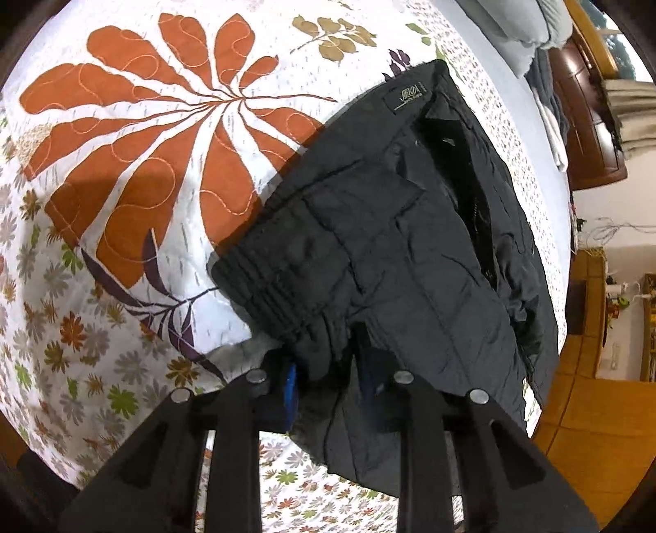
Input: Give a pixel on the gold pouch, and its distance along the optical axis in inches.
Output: There isn't a gold pouch in this view.
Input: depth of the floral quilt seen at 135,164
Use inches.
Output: Looks like 2.8 in.
